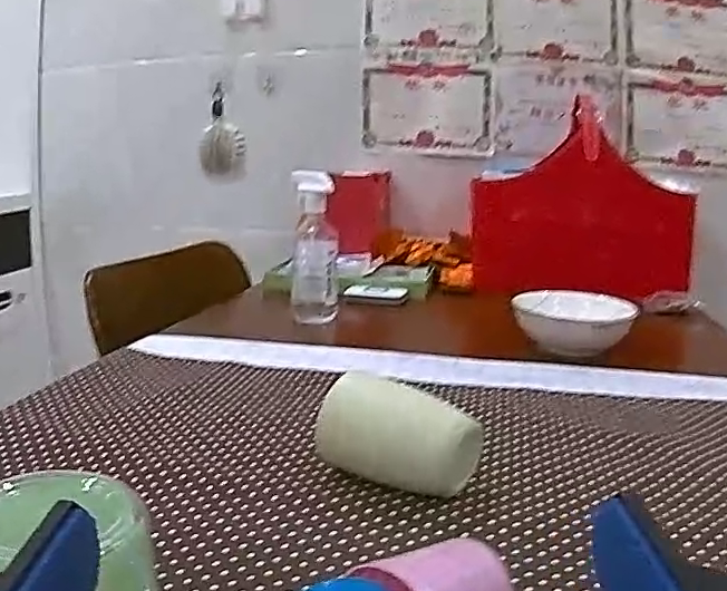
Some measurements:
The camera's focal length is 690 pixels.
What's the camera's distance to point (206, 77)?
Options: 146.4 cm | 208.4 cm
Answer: 146.4 cm
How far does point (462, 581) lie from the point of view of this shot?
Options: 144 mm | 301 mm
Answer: 301 mm
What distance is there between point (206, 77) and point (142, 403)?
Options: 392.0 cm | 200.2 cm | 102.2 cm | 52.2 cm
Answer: 102.2 cm
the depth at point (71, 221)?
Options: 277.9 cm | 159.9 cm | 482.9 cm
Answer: 159.9 cm
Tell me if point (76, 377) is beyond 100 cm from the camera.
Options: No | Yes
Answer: No
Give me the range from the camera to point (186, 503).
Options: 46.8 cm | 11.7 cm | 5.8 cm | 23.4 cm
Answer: 46.8 cm
